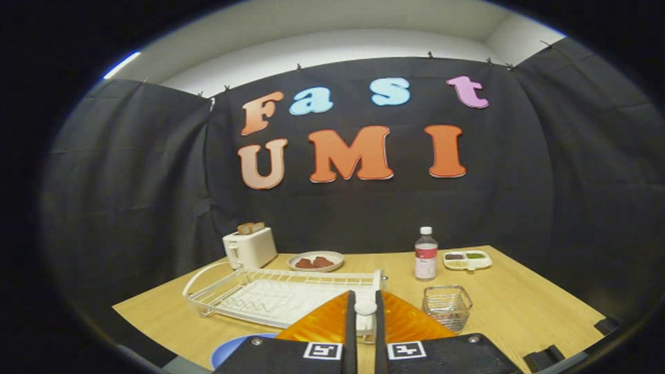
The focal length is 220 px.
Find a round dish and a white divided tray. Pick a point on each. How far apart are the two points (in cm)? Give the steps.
Round dish: pixel (329, 255), depth ≈ 84.8 cm
White divided tray: pixel (476, 260), depth ≈ 64.7 cm
Offset across the image ≈ 49.4 cm
Depth offset = 84.8 - 64.7 = 20.1 cm
Total distance = sqrt(offset across the image^2 + depth offset^2) = sqrt(49.4^2 + 20.1^2) = 53.3 cm
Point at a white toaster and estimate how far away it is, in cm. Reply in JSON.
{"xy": [250, 248], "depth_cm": 69.3}
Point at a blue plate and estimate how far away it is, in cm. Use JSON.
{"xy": [226, 349], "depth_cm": 25.8}
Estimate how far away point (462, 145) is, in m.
0.82
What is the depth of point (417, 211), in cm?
88.3
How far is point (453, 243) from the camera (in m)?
0.87
